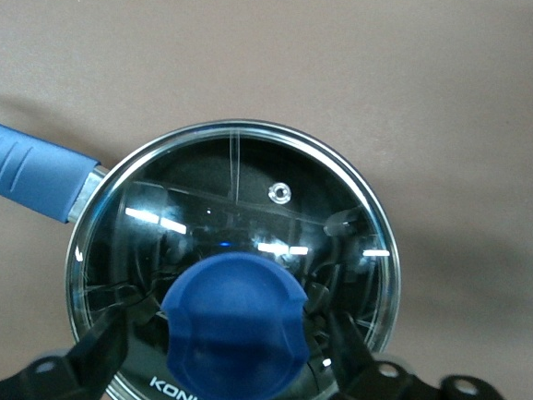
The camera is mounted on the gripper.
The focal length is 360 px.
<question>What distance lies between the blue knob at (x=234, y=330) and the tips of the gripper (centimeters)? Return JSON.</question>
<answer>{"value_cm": 3.3}</answer>
